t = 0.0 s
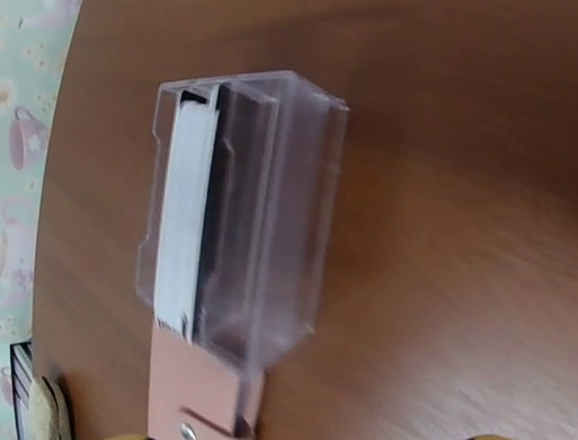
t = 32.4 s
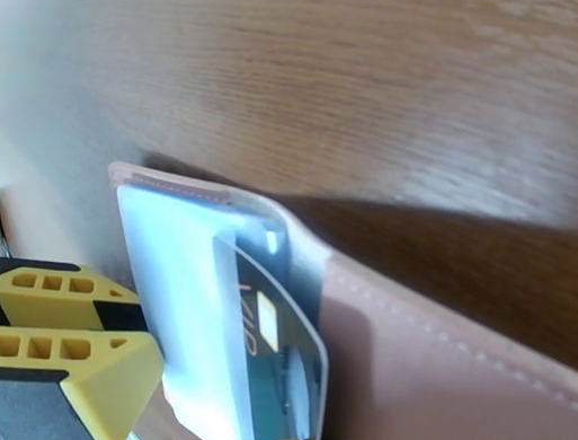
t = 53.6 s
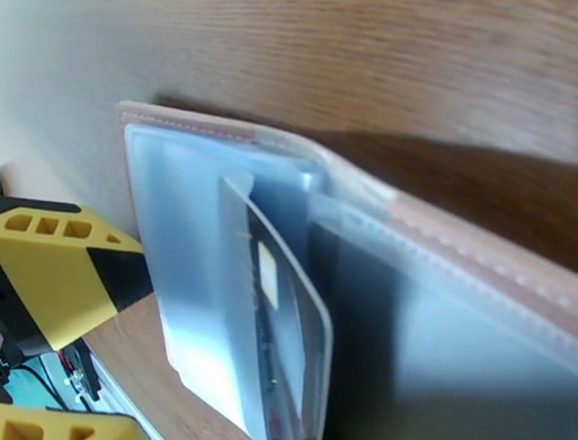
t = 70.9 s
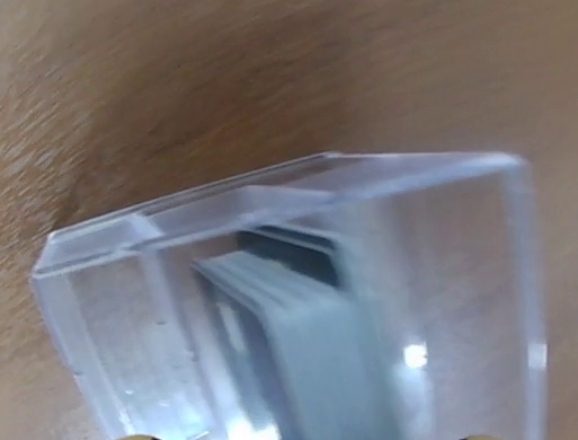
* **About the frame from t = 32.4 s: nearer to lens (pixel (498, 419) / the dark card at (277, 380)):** pixel (498, 419)
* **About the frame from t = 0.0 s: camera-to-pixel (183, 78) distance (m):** 0.272
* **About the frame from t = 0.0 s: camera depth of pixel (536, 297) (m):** 0.151
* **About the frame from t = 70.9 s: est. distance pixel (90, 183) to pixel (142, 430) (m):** 0.086
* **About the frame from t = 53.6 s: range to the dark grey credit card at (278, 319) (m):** 0.088
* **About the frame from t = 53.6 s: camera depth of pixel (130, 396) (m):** 0.276
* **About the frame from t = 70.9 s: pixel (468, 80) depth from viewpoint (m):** 0.138
